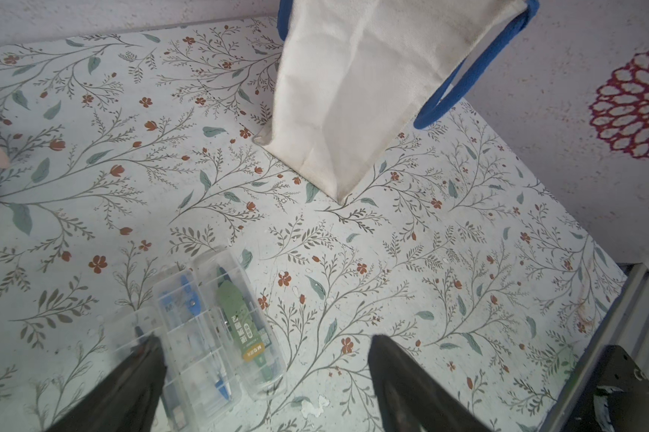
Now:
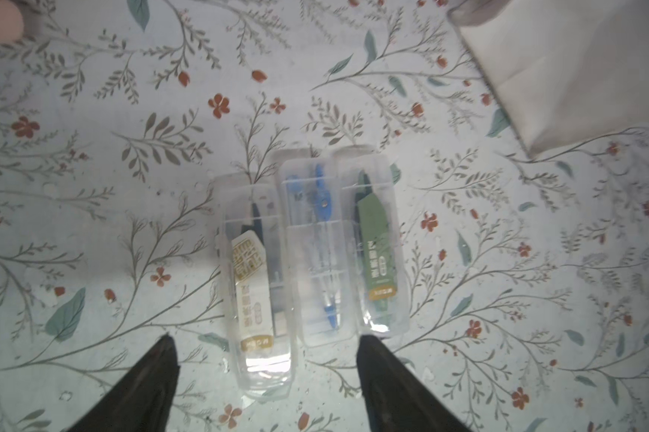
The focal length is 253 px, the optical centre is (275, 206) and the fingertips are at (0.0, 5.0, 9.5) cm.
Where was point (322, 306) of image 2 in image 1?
[213, 384]
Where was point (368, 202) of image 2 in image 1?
[224, 288]
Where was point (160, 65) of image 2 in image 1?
[45, 254]
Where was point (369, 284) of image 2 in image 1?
[242, 349]
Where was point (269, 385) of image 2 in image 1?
out of view
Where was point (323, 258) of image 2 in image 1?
[203, 344]
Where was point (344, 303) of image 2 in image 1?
[230, 373]
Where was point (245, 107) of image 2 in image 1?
[119, 256]
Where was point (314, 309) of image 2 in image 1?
[209, 391]
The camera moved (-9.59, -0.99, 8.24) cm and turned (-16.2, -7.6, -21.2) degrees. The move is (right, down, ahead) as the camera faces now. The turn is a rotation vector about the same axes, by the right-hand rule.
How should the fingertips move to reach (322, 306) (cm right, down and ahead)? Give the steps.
In image 1: (213, 384)
Lens distortion: small
With the camera's turn undone = (213, 384) rotated by (16.2, 7.6, 21.2) degrees = (214, 268)
Disparity in x = 214 - 322 = -108 px
Pixels from centre = 214 - 275 = -61 px
Depth = (focal length * move right - pixels from centre * move ahead) / disparity = (253 * (-9.59) - (-61) * 8.24) / (-108) = (-2426.27 - (-502.64)) / (-108) = -1923.63 / (-108) = 17.8 cm
Right of the camera: about 3.4 cm
Down from the camera: about 6.7 cm
Offset = (right, down, depth) - fingertips = (3.4, 6.7, 17.8) - (0.0, 5.0, 9.5) = (3.4, 1.7, 8.3) cm
Would closing now pinch that exact spot? no
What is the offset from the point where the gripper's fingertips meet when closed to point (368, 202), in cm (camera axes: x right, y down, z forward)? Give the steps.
In image 1: (224, 288)
Lens distortion: small
With the camera's turn undone = (224, 288) rotated by (16.2, 7.6, 21.2) degrees = (247, 198)
Disparity in x = 247 - 368 = -121 px
Pixels from centre = 247 - 275 = -28 px
Depth = (focal length * move right - pixels from centre * move ahead) / disparity = (253 * (-9.59) - (-28) * 8.24) / (-121) = (-2426.27 - (-230.72)) / (-121) = -2195.55 / (-121) = 18.1 cm
Right of the camera = (x - centre x) * depth / focal length = (368 - 275) * 18.1 / 253 = 6.7 cm
Down from the camera = (y - centre y) * depth / focal length = (202 - 206) * 18.1 / 253 = -0.3 cm
Offset = (right, down, depth) - fingertips = (6.7, -0.3, 18.1) - (0.0, 5.0, 9.5) = (6.7, -5.3, 8.6) cm
Would closing now pinch that exact spot? no
